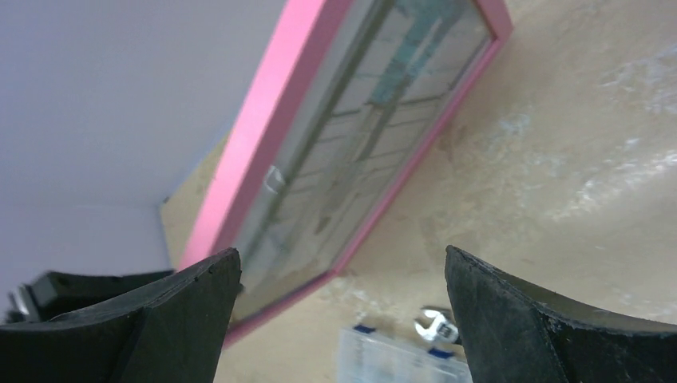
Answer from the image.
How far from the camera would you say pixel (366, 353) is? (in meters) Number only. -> 0.501
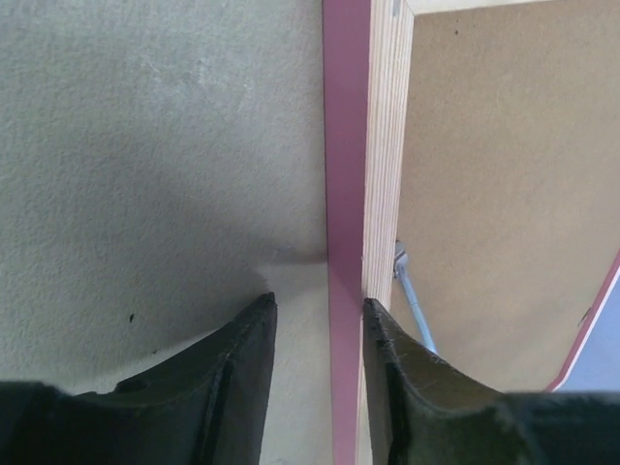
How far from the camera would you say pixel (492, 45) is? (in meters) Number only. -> 0.146
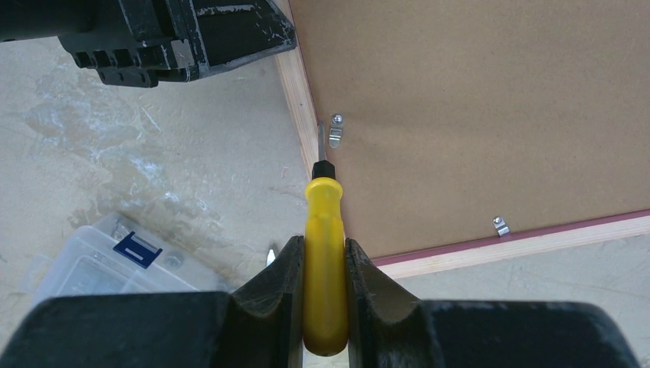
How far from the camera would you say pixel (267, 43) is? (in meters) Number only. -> 0.166
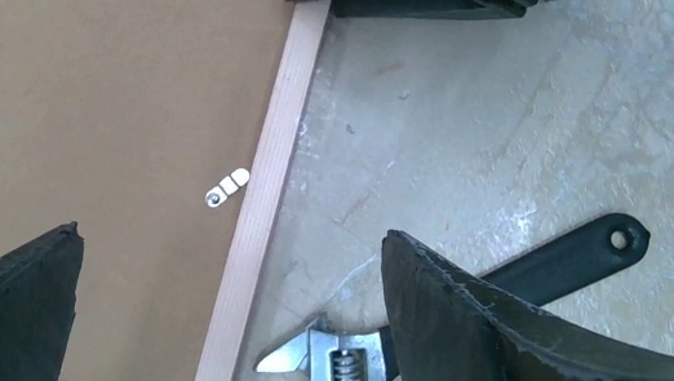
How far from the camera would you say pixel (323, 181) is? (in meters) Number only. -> 0.267
